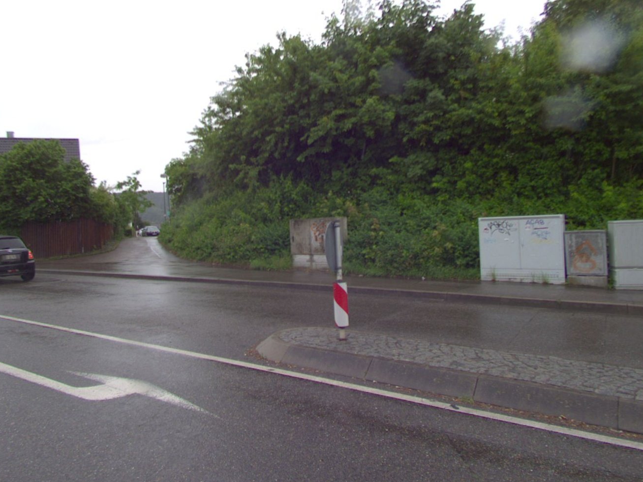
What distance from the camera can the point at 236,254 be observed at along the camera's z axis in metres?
16.9

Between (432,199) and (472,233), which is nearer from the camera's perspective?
(472,233)

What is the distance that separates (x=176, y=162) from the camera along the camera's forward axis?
3301 centimetres

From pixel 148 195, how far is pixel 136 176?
2230 millimetres

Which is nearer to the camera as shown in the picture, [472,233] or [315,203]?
[472,233]

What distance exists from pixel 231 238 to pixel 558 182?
414 inches

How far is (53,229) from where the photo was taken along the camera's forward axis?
21.6 m

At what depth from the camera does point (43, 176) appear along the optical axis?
843 inches

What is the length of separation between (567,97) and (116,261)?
17446mm

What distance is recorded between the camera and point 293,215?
17.2 meters

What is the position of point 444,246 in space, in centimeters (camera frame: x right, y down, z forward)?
(320, 13, 1345)

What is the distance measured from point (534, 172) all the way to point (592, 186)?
1.54m

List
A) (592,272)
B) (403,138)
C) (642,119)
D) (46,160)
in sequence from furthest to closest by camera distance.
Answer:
(46,160) → (403,138) → (642,119) → (592,272)

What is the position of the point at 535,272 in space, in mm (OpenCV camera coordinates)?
(4911, 689, 12130)

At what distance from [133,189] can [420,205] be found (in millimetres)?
37442

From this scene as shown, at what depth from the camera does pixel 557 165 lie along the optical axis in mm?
14868

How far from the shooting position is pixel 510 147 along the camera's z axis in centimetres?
1577

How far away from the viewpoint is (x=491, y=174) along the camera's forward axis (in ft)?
51.5

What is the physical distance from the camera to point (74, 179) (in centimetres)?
2161

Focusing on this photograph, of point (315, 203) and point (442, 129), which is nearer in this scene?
point (442, 129)

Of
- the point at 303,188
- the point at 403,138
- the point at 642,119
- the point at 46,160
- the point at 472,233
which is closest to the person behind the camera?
the point at 472,233

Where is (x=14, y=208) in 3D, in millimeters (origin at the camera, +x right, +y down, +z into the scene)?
(-14072, -1426, 21059)

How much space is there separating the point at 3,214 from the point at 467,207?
20097 mm
